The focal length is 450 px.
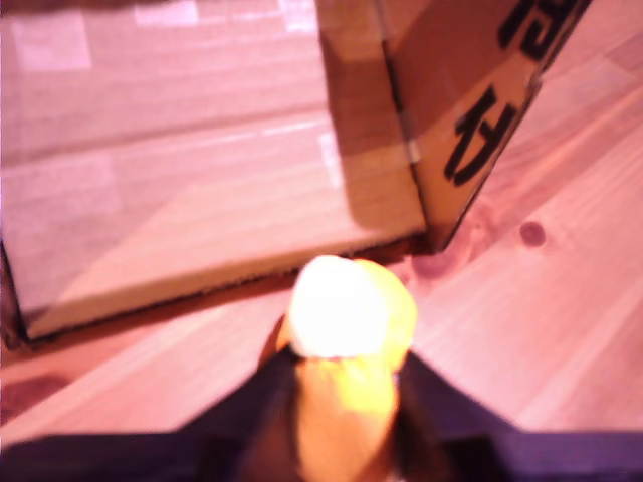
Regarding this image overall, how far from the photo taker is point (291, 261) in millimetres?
155

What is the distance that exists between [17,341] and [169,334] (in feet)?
0.137

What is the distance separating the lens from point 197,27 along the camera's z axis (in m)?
0.152

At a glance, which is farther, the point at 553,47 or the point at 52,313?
the point at 52,313

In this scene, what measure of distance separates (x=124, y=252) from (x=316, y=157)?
7.0cm

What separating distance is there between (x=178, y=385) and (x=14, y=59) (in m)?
0.108

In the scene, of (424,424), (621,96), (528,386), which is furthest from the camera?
(621,96)

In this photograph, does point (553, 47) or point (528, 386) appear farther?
point (528, 386)

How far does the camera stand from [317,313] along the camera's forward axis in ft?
0.345

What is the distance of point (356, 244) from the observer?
0.162 meters

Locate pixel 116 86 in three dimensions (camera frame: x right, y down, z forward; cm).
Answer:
(-6.5, -4.9, 14.2)

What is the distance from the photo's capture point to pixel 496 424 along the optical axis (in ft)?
0.258

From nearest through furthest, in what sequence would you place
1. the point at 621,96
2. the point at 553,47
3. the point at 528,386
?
1. the point at 553,47
2. the point at 528,386
3. the point at 621,96

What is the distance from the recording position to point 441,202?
16.2 cm

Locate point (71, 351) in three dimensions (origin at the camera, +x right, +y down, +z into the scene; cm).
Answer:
(-7.6, 3.2, 13.8)

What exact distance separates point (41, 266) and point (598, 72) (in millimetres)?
289

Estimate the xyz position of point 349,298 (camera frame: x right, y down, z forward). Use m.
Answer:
(0.006, 0.013, 0.106)

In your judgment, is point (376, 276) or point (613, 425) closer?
point (376, 276)

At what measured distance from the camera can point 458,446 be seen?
7.0 centimetres

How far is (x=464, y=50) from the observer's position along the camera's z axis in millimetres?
134

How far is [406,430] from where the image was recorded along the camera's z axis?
0.325 ft

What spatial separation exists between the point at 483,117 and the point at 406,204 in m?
0.045

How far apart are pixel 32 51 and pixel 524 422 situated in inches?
7.42
